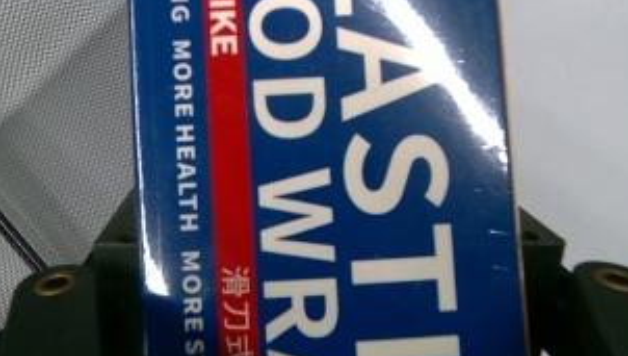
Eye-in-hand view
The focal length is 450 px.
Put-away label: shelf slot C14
How distant is the spot at pixel <323, 230> from the spot at pixel <373, 323> in millimeters? Format: JSON

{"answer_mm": 15}

Which lies at a shorter distance from the camera: the spot at pixel <304, 271> or the spot at pixel <599, 244>? Format: JSON

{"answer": "spot at pixel <304, 271>"}

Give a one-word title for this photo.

Packaging

Less than 40mm from the camera: is that where the box seen at <346, 121> is? Format: JSON

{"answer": false}

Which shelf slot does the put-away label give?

slot C14

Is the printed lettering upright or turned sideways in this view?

turned sideways

I want to know how far the box seen at <346, 121> is from the spot at pixel <15, 53>. In millimeters, please. Format: JSON

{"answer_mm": 334}

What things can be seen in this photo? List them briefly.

a printed box, black gripper parts, grey mesh, a pale surface

